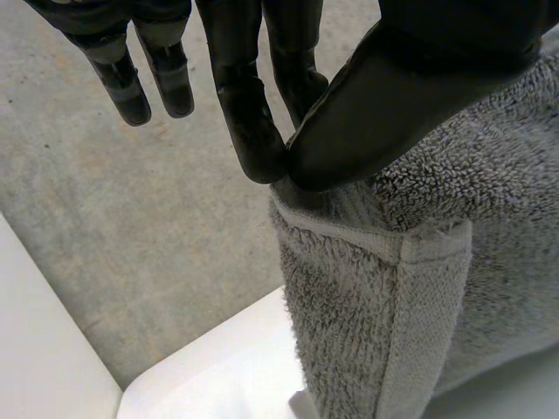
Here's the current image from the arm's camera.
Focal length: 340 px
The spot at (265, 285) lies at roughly 0.755 m from the camera.
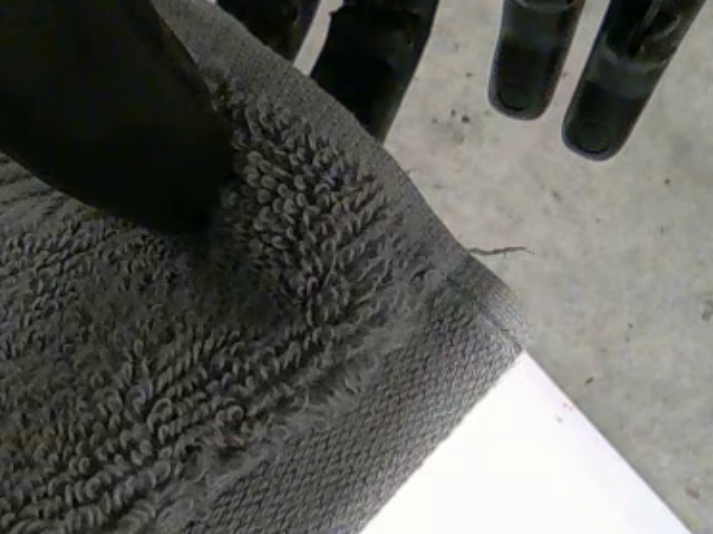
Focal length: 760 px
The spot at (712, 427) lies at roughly 0.490 m from the camera.
